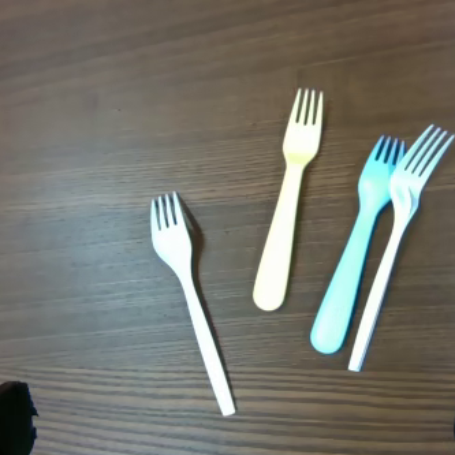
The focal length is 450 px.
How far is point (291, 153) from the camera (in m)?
0.324
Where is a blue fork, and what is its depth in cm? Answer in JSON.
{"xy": [338, 302], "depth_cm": 30.3}
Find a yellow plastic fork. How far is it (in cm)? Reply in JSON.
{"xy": [305, 122], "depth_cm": 32.6}
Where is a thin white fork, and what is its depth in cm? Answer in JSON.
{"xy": [411, 172], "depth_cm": 30.0}
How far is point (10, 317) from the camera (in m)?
0.354
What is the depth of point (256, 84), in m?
0.342
